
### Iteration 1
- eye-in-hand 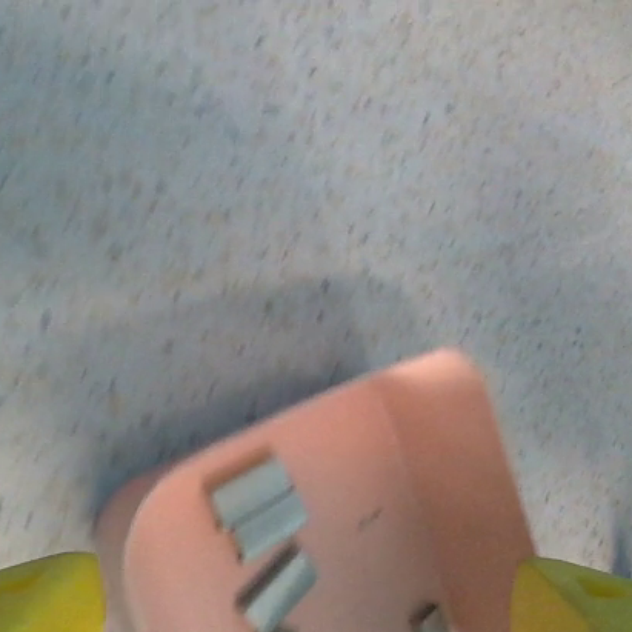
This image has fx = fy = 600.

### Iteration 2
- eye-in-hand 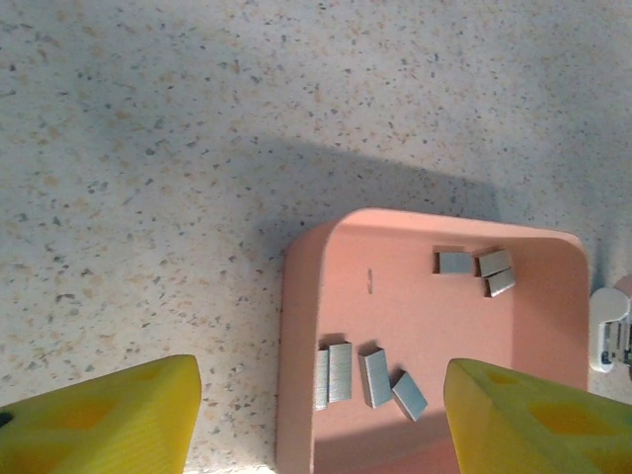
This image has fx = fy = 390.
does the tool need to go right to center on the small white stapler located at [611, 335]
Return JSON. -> {"estimate": true}
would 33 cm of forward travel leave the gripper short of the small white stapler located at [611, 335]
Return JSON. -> {"estimate": false}
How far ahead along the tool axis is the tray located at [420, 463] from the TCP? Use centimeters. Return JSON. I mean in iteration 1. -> {"estimate_cm": 12.1}
